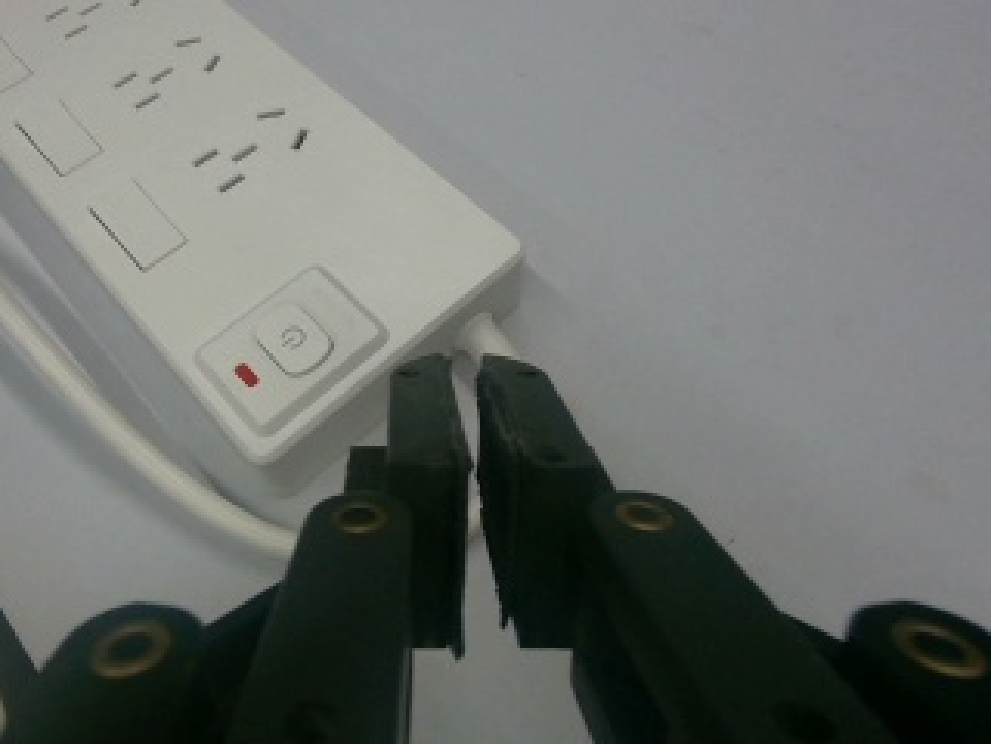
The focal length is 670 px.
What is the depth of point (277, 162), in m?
0.182
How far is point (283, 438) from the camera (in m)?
0.148
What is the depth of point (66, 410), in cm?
18.0
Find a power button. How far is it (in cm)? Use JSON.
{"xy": [292, 339], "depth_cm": 15.6}
